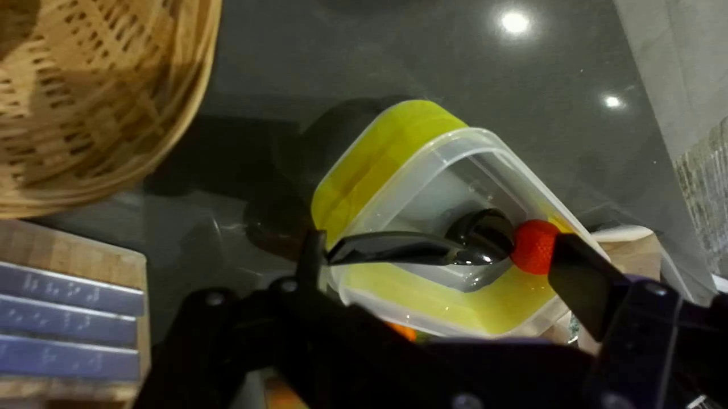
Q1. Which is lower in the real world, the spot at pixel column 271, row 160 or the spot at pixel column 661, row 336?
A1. the spot at pixel column 271, row 160

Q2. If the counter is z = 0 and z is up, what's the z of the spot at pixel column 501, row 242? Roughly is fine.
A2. 37mm

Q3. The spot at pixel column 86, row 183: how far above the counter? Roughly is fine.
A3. 71mm

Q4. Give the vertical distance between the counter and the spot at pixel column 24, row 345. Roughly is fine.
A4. 73mm

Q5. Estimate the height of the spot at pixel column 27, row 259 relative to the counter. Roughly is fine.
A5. 32mm

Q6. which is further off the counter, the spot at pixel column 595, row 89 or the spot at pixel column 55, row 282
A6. the spot at pixel column 55, row 282

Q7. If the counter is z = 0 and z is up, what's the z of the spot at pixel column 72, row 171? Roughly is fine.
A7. 65mm

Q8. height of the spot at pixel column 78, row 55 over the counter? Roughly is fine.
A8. 30mm

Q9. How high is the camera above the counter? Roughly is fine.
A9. 193mm

